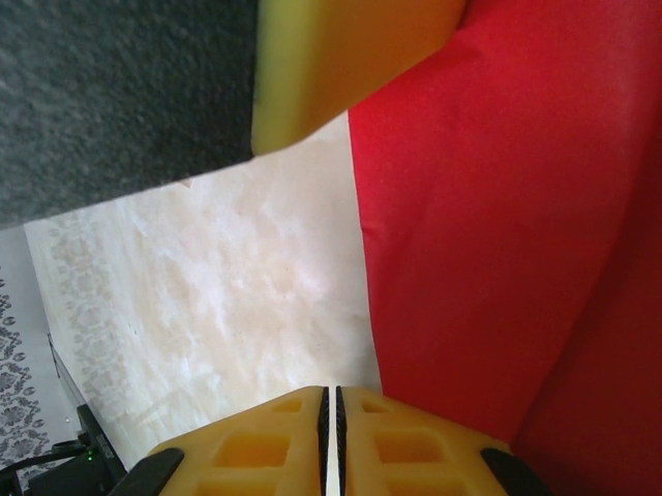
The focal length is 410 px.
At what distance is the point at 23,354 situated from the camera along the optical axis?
2.008ft

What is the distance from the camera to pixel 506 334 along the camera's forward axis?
0.213 feet

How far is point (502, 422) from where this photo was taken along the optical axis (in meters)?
0.07

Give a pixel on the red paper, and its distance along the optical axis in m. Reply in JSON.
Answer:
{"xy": [497, 227], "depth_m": 0.063}

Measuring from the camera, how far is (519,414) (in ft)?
0.22

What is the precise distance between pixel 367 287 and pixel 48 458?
0.46 meters

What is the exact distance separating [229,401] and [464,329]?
11.4 cm

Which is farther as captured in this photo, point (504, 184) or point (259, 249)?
point (259, 249)

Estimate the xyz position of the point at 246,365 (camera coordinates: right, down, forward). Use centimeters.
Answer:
(-2.9, 3.8, 13.7)

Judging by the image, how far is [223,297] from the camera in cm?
13.9

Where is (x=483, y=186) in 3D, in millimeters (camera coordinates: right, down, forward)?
(24, -10, 63)

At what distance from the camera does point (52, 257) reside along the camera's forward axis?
416 mm

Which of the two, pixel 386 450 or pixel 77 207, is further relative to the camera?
pixel 386 450

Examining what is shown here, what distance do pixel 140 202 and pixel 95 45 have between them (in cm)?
16.1

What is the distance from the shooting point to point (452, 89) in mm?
63

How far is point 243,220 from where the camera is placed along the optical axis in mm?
118

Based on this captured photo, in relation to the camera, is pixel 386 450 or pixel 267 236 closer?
pixel 386 450
